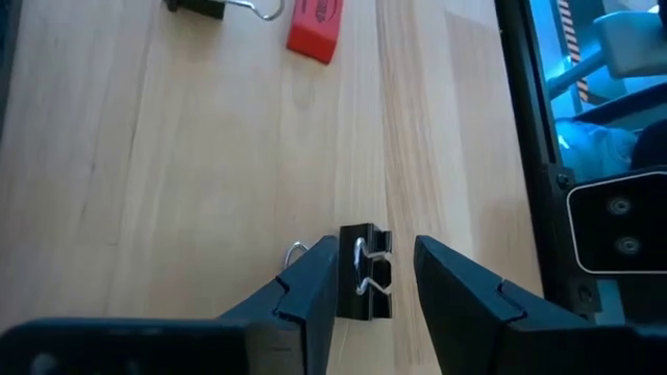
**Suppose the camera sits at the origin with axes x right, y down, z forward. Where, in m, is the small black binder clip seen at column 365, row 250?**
0.010, 0.021, 0.120

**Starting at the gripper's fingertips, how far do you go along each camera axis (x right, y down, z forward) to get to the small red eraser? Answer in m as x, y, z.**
-0.019, -0.093, 0.034

